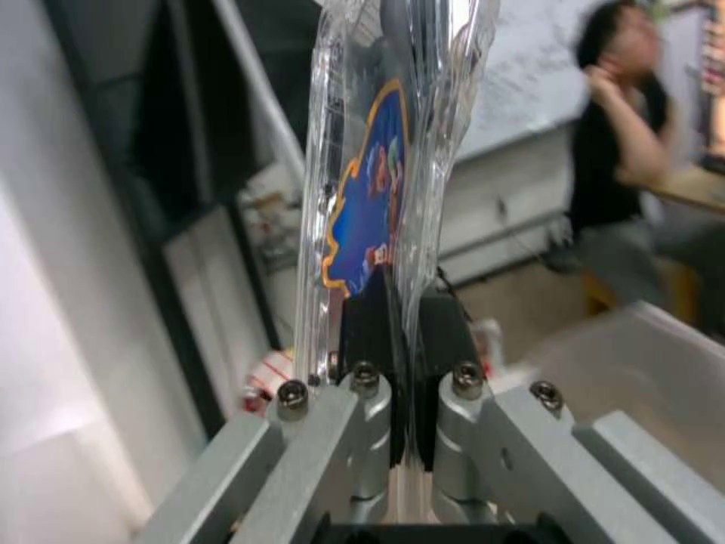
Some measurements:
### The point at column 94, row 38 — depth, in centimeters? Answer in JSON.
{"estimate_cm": 57.8}

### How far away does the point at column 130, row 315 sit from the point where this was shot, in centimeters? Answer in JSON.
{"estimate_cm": 74.6}

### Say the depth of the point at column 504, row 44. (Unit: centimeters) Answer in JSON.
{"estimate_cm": 234.4}

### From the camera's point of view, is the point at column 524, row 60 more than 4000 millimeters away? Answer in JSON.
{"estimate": false}

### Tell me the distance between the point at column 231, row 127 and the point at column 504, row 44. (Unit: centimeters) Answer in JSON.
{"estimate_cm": 206.4}

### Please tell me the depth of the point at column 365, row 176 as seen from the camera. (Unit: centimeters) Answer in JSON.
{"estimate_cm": 13.3}

